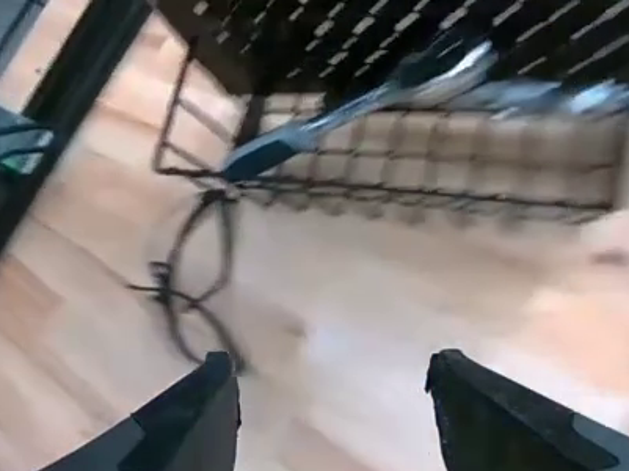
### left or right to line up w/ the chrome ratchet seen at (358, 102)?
right

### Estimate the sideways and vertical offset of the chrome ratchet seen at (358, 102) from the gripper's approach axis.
right by 1.2 in; up by 2.0 in

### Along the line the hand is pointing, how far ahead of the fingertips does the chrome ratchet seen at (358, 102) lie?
approx. 8.6 in

